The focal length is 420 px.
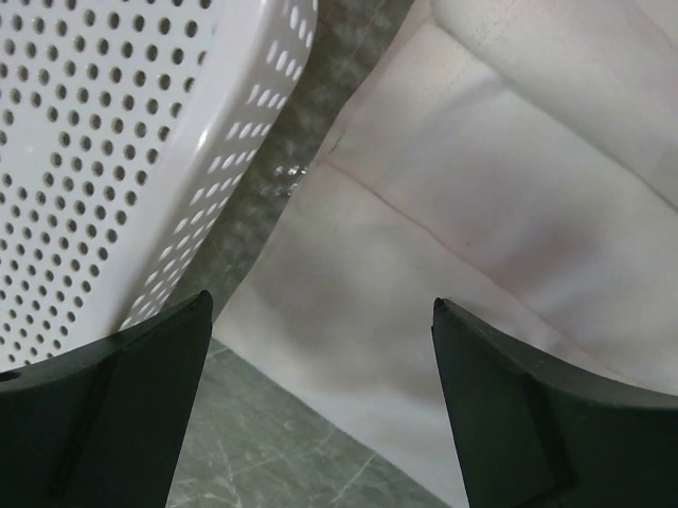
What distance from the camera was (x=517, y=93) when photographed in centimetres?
14.0

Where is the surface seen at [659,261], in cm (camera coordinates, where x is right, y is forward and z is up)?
(11.0, 14.1, -0.2)

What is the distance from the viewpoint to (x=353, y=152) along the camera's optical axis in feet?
0.53

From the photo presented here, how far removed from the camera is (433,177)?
0.15m

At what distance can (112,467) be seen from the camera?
0.09 m

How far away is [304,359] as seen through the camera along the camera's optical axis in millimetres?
190

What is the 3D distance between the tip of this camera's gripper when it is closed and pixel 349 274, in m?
0.03

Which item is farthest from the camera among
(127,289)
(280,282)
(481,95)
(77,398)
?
(280,282)

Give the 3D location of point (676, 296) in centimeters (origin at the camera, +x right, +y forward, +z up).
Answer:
(11.7, 14.2, -1.4)

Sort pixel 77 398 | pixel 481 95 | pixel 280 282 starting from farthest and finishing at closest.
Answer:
pixel 280 282 > pixel 481 95 > pixel 77 398

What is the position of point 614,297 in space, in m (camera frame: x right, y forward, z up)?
(0.100, 0.147, -0.015)

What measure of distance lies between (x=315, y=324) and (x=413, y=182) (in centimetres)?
7.5

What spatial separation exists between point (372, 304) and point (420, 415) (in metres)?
0.06

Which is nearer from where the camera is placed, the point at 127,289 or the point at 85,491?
the point at 85,491

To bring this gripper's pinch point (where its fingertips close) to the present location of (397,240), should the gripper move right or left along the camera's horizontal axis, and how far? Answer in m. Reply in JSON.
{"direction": "right", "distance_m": 0.030}

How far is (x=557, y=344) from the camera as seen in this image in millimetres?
157

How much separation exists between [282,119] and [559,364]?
13.0cm

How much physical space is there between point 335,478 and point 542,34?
209mm

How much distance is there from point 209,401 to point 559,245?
0.18m

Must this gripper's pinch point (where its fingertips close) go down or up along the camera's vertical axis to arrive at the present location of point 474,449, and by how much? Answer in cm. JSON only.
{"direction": "down", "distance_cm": 3.1}

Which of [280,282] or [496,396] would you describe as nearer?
[496,396]

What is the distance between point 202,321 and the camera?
14.2cm

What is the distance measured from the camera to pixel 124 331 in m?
0.11

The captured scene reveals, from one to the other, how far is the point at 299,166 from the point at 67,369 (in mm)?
112

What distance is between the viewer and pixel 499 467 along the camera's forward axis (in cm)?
8.8

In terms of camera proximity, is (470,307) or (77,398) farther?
(470,307)

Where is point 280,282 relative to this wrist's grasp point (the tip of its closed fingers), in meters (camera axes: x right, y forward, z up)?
(-0.019, 0.034, 0.007)
